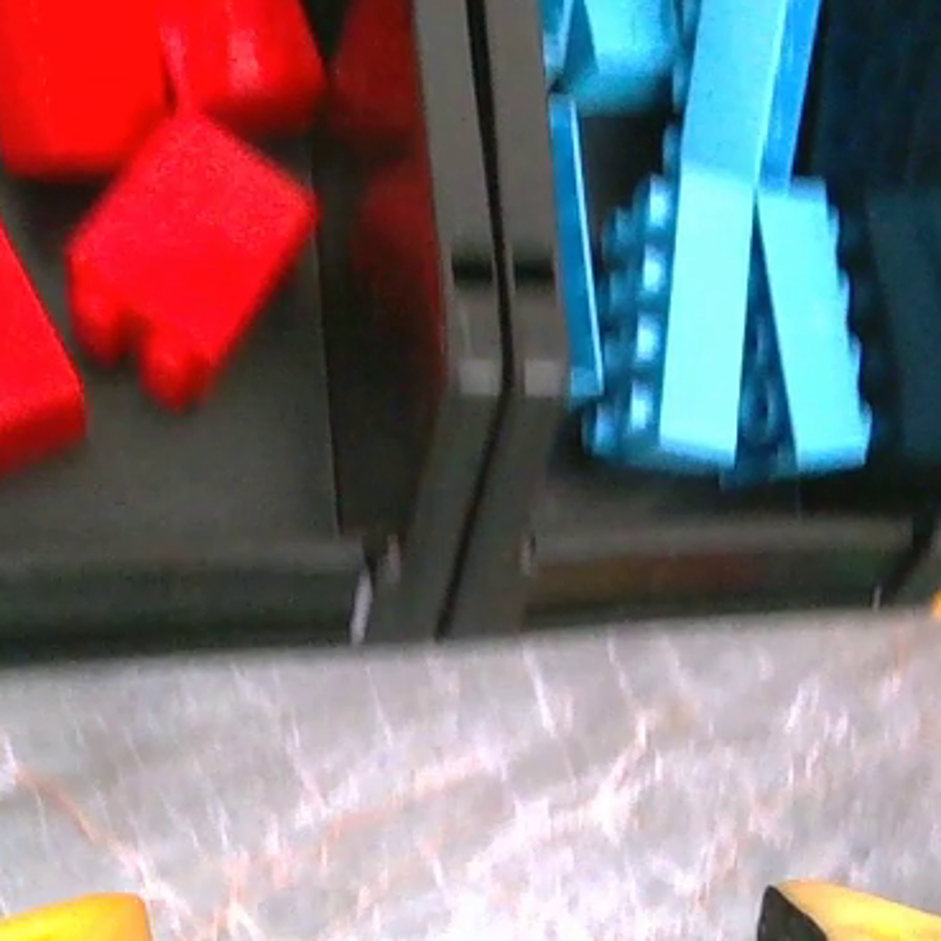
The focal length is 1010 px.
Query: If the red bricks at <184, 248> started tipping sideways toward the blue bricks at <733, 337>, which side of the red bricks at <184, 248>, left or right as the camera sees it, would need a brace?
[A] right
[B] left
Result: [A]
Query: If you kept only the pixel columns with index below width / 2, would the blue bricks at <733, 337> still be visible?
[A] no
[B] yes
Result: [A]
